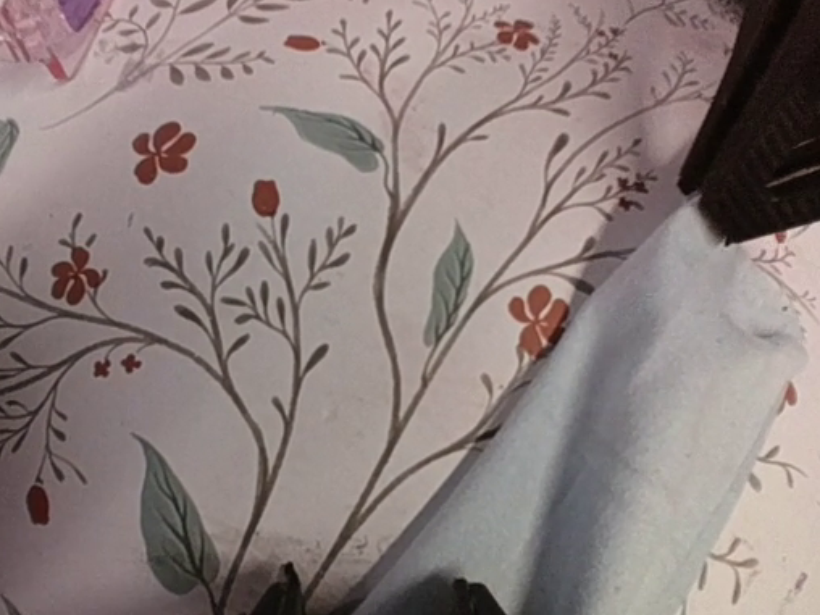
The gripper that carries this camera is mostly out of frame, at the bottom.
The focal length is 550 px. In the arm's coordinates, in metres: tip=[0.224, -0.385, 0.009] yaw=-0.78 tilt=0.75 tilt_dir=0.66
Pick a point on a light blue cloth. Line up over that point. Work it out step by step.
Light blue cloth: at (591, 514)
Going straight down, the gripper lands at: (376, 604)
Gap right in the picture ≈ 0.044 m
Gap up in the picture ≈ 0.015 m
Picture right, in the arm's axes = (cos(yaw), sin(yaw)) = (cos(-0.78), sin(-0.78)) = (0.711, -0.703)
Picture up, in the arm's axes = (-sin(yaw), cos(yaw)) = (0.703, 0.711)
Move = gap right × picture right + gap up × picture up = 0.044 × (0.711, -0.703) + 0.015 × (0.703, 0.711) = (0.042, -0.020) m
Goal = tip + move = (0.224, -0.385) + (0.042, -0.020) = (0.266, -0.405) m
Distance to move = √(0.042² + (-0.020)²) = 0.047 m
Already lined up (within 0.02 m)? 0.047 ≥ 0.02, so no
